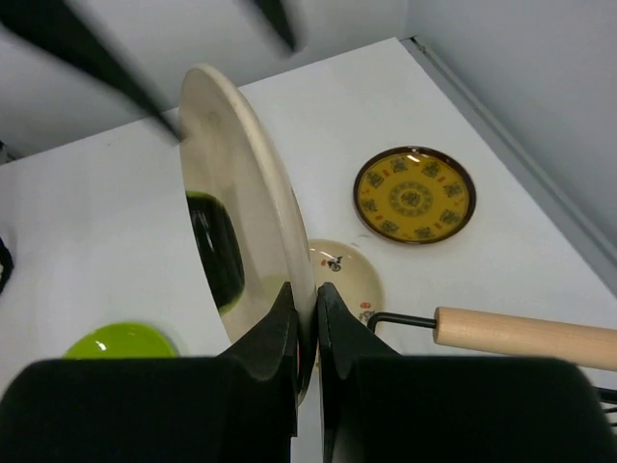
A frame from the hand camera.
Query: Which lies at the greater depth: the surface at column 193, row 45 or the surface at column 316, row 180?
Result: surface at column 193, row 45
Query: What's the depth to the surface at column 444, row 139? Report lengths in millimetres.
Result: 532
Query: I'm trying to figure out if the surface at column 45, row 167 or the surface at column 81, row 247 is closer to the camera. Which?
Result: surface at column 81, row 247
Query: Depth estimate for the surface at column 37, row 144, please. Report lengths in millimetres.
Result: 684
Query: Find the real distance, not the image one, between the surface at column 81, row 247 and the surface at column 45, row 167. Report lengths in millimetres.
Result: 187
